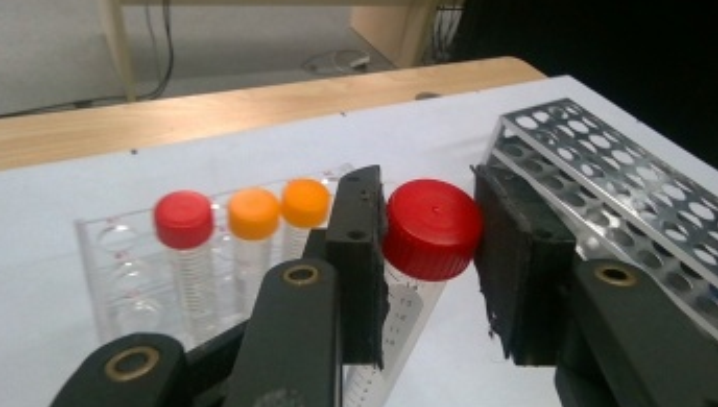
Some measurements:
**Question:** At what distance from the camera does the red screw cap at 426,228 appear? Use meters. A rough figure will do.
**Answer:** About 0.10 meters from the camera.

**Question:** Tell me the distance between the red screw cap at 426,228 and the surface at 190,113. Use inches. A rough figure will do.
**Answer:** I'd say 16 inches.

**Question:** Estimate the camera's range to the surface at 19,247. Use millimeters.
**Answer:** 295 millimeters from the camera.

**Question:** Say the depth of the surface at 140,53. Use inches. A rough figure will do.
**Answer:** About 64 inches from the camera.

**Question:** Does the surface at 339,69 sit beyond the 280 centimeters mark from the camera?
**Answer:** No

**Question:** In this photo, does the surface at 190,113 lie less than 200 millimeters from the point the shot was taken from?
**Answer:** No

